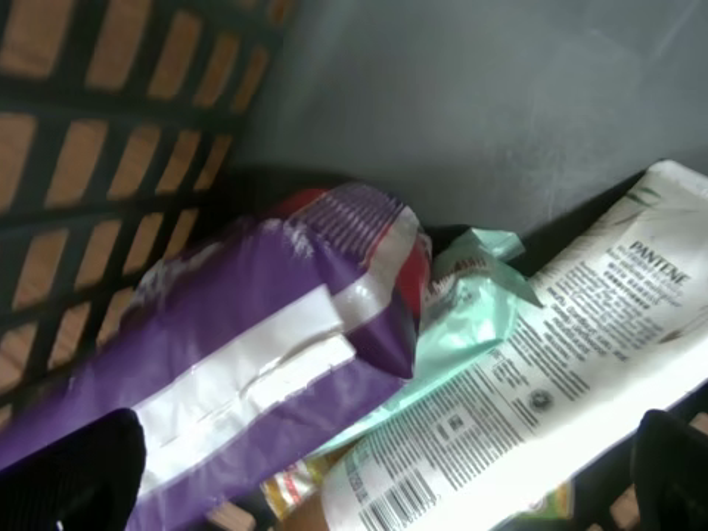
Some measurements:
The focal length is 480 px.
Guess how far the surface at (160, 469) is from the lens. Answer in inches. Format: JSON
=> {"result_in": 4.9}
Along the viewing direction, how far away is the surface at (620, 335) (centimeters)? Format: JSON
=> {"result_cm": 15.4}
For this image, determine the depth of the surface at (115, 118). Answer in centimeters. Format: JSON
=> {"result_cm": 13.9}
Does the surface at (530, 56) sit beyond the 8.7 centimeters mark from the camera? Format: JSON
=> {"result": true}
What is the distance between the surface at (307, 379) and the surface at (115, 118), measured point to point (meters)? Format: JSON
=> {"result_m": 0.094}
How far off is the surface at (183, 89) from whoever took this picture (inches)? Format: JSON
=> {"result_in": 6.2}
